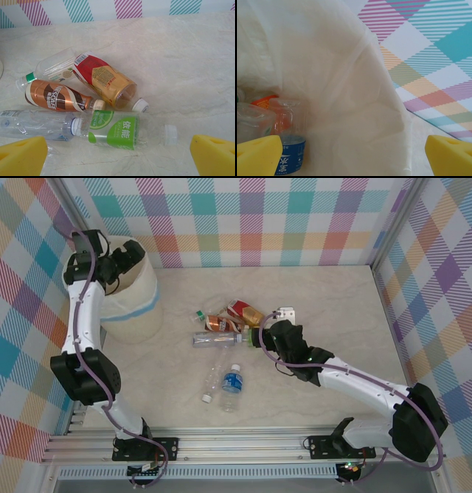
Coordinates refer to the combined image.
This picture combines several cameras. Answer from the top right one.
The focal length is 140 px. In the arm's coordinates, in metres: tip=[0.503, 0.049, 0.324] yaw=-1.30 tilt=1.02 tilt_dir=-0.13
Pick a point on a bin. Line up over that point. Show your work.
Bin: pixel (347, 84)
Where the gripper would land: (292, 151)
Offset right in the picture ≈ 0.024 m
Offset up in the picture ≈ 0.071 m
Picture right, in the arm's axes = (cos(yaw), sin(yaw)) = (cos(-1.30), sin(-1.30)) = (0.267, -0.964)
Picture up, in the arm's axes = (-sin(yaw), cos(yaw)) = (0.964, 0.267)
Move = offset right × picture right + offset up × picture up = 0.024 × (0.267, -0.964) + 0.071 × (0.964, 0.267) = (0.075, -0.004) m
Goal = tip + move = (0.503, 0.049) + (0.075, -0.004) = (0.578, 0.045) m
Length of the move = √(0.075² + (-0.004)²) = 0.075 m
Already lined up (within 0.02 m)? 0.075 ≥ 0.02, so no
